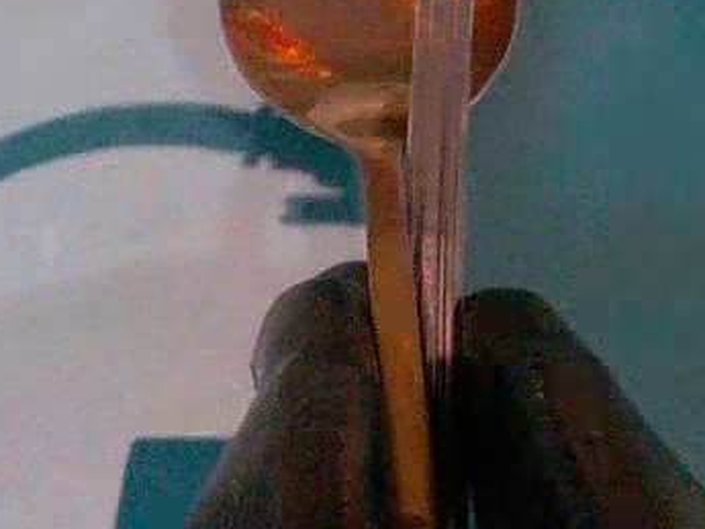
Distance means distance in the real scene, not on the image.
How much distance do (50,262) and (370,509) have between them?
0.229ft

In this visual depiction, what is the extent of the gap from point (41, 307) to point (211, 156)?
3.2 cm

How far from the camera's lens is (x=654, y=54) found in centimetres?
11.3

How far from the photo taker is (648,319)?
0.103 meters

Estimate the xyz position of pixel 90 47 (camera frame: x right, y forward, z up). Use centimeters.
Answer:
(-3.9, 12.3, 3.2)

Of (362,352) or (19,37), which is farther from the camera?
(19,37)

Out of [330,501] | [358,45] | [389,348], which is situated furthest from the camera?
[358,45]

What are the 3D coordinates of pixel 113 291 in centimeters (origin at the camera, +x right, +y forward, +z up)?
(-3.4, 11.6, -0.4)

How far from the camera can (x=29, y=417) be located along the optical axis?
0.105 meters

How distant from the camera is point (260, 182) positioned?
0.118 metres

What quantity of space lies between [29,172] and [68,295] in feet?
0.067

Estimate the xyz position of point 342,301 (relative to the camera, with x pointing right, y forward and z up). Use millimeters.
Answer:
(-1, 93, -4)

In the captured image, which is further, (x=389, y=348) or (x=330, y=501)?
(x=389, y=348)

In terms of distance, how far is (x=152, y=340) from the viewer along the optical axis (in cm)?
10.5

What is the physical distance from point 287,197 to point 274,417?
5.1 cm

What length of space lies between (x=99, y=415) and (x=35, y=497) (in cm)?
1.2

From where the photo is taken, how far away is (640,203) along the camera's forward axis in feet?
0.353

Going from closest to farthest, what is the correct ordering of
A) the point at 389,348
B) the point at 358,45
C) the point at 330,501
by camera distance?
1. the point at 330,501
2. the point at 389,348
3. the point at 358,45

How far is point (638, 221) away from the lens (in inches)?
4.20

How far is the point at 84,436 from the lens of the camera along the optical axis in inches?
4.08

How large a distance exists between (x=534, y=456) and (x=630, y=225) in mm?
47

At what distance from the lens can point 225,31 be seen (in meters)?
0.117
